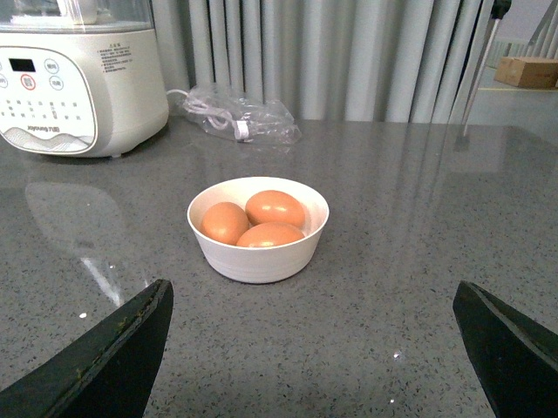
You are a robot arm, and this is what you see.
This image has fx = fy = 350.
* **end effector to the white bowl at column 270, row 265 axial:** 129 millimeters
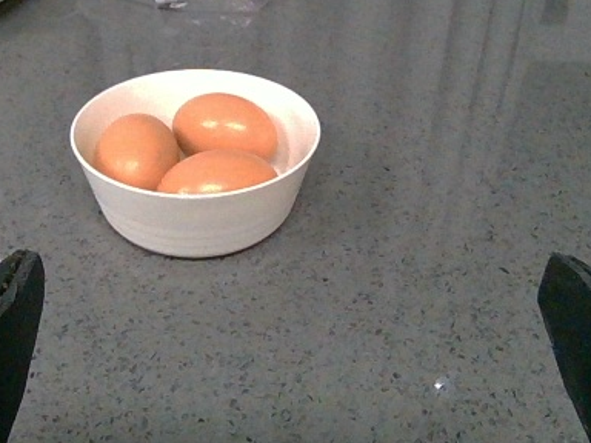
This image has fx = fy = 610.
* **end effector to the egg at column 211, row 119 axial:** 202 millimeters
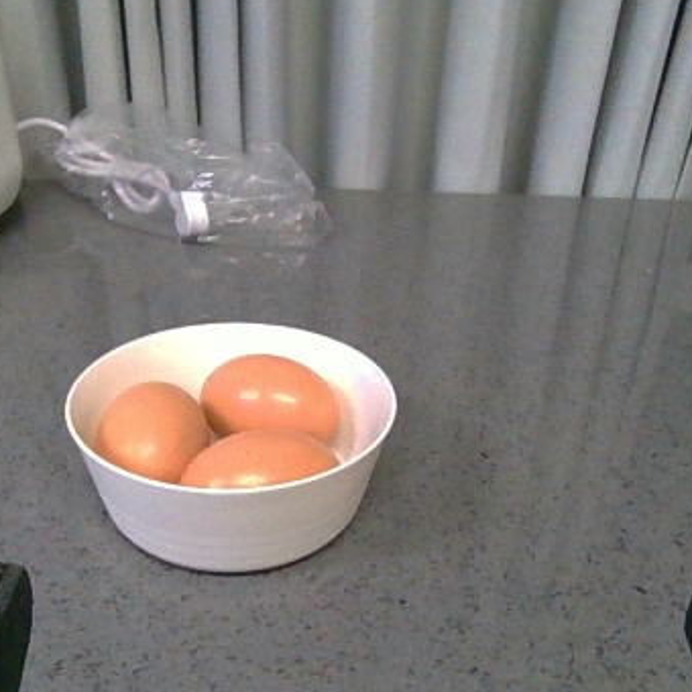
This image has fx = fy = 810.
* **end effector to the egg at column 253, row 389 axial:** 201 millimeters
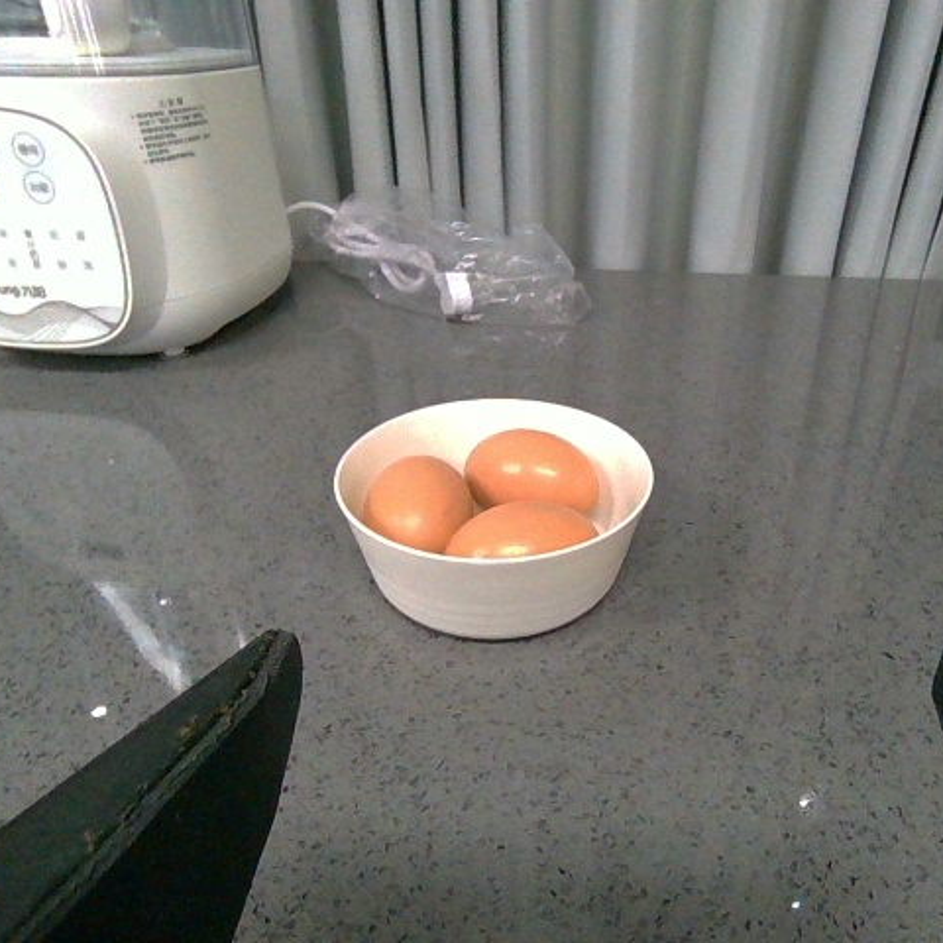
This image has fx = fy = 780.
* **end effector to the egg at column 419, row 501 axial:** 166 millimeters
